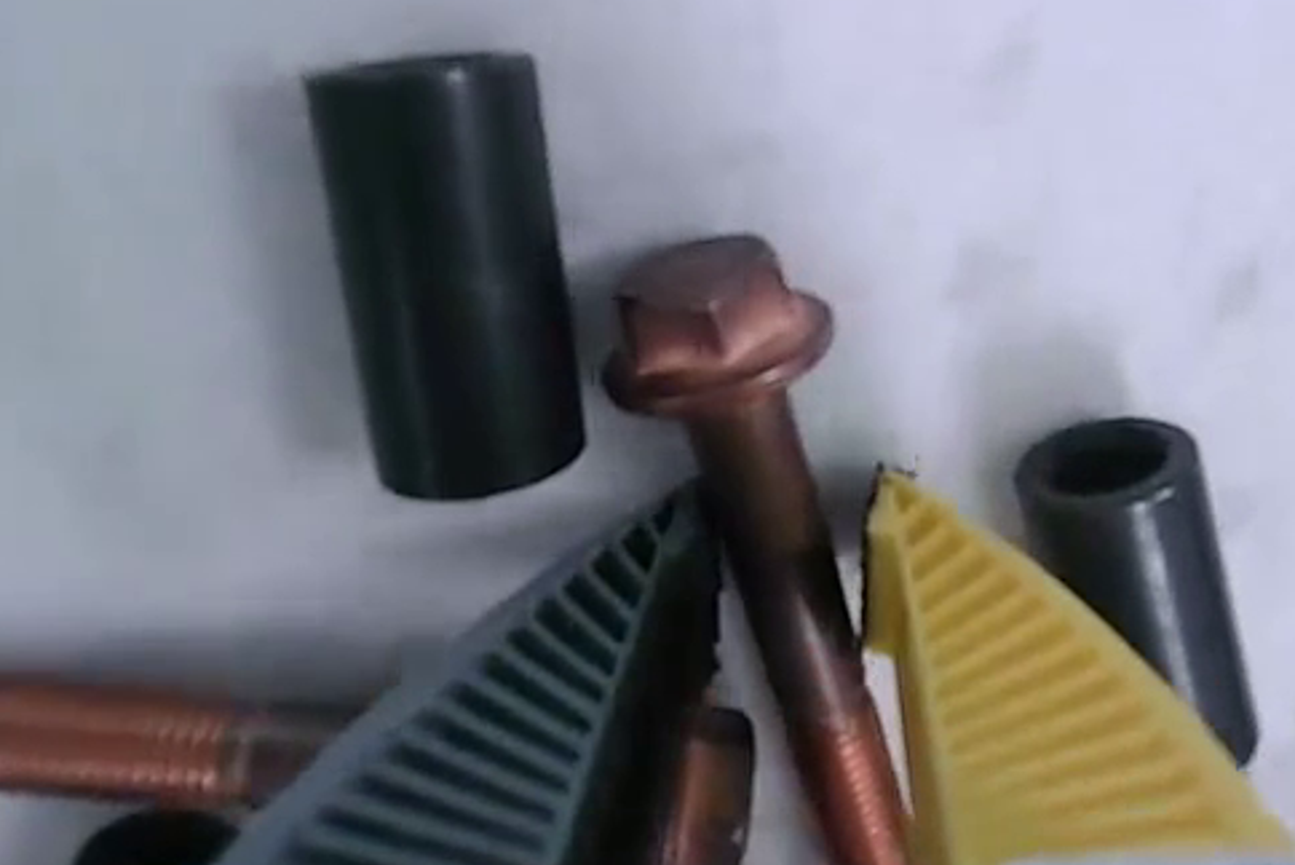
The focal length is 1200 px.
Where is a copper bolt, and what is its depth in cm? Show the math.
Pixel: (4, 729)
Edges: (125, 799), (135, 689)
Span in pixels = √((135 − 125)² + (799 − 689)²) = 110 px
Physical span ≈ 1.0 cm
Depth = focal length × physical span / span in pixels = 1200 × 1.0 / 110 = 10.9 cm
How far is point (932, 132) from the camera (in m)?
0.124
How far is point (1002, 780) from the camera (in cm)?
8.9
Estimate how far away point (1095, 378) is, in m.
0.133
